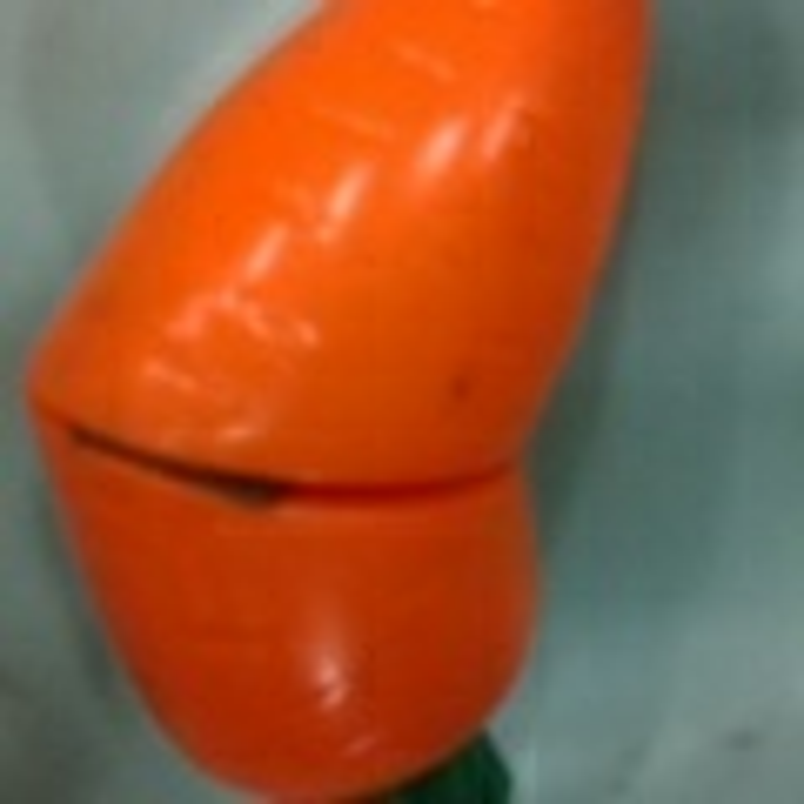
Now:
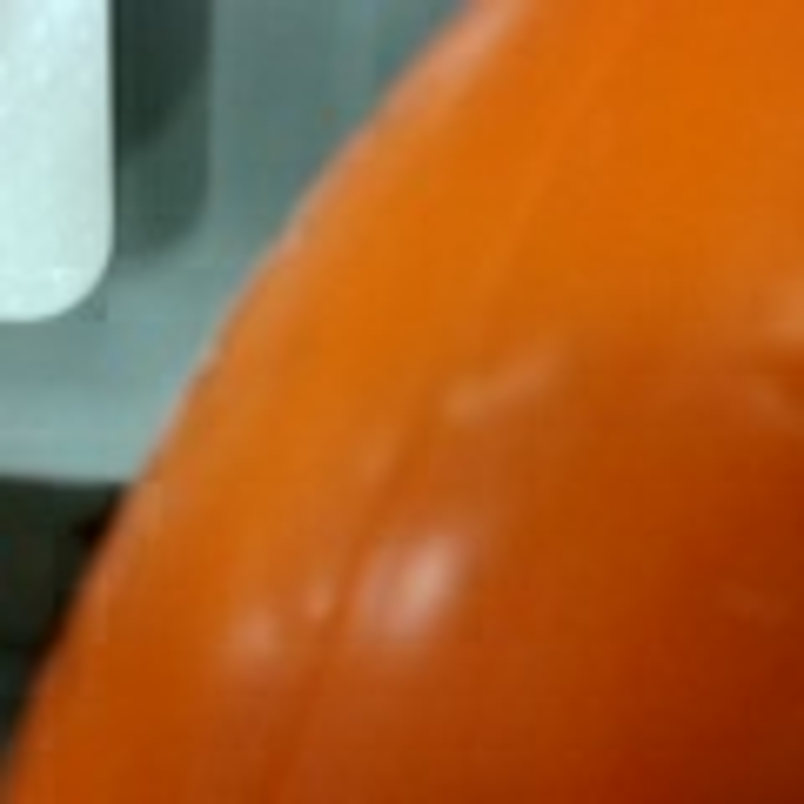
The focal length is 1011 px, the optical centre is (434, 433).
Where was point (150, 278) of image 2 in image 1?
out of view
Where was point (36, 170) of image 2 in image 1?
out of view
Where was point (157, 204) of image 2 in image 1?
out of view
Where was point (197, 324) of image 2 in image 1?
out of view
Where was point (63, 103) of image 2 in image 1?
out of view
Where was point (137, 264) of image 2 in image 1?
out of view
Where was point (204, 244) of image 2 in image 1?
out of view
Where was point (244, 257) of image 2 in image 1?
out of view
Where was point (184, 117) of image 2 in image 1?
out of view
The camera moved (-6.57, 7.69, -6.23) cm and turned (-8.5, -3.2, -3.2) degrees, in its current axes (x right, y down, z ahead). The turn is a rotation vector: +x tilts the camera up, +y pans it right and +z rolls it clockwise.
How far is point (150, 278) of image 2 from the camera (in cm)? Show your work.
Match in image 1: out of view, so can't triangulate
Estimated depth ≈ 20.1 cm
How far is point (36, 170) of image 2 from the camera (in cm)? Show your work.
Match in image 1: out of view, so can't triangulate
Estimated depth ≈ 15.8 cm
